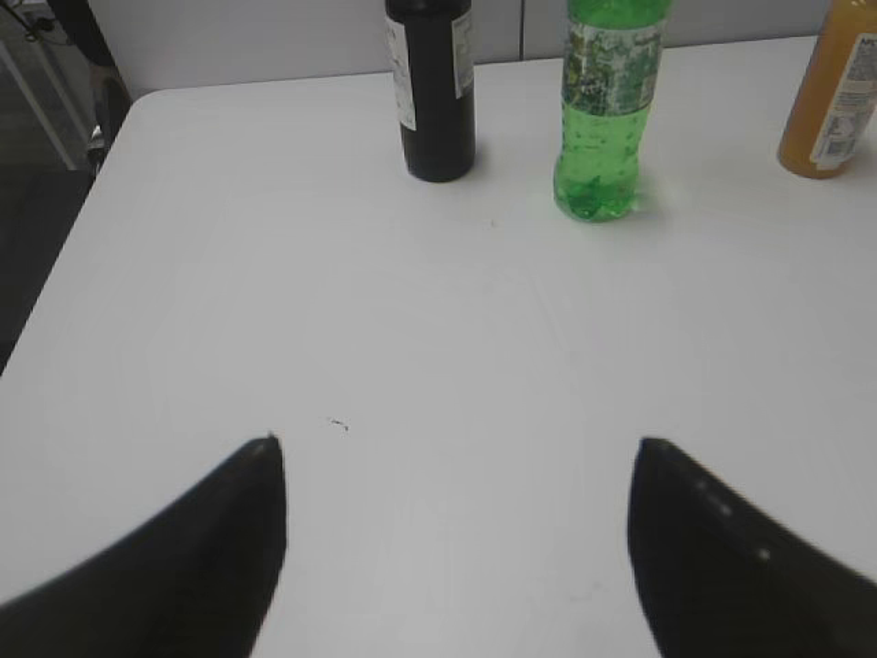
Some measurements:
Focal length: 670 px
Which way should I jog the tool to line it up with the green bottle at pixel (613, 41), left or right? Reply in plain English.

To line up with the green bottle at pixel (613, 41), the gripper must shift right.

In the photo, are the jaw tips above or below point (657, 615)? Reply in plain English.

In the photo, the jaw tips are above point (657, 615).

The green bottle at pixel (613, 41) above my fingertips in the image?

Yes.

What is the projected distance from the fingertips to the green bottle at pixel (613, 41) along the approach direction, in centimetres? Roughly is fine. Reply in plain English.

Moving straight along its axis, the tool tip reaches the level of the green bottle at pixel (613, 41) after 31 cm.

